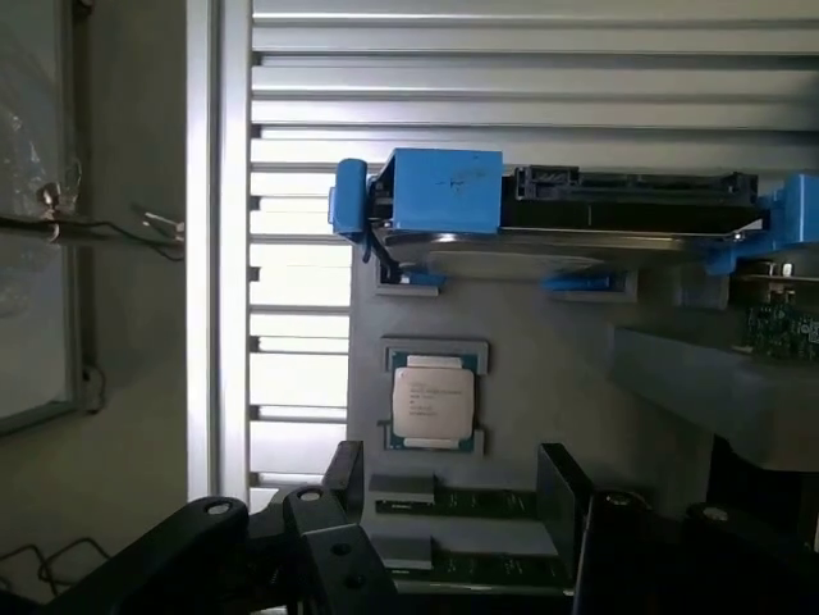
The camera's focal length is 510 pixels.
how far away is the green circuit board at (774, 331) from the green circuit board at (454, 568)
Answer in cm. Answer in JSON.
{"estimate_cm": 20}

